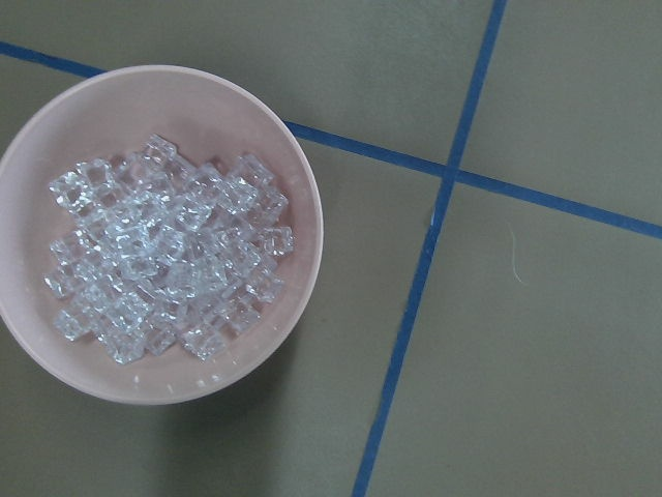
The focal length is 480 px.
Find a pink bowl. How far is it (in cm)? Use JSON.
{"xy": [107, 116], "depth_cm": 31.6}
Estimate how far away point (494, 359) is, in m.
0.373
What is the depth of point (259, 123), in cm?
30.2
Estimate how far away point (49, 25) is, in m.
0.388
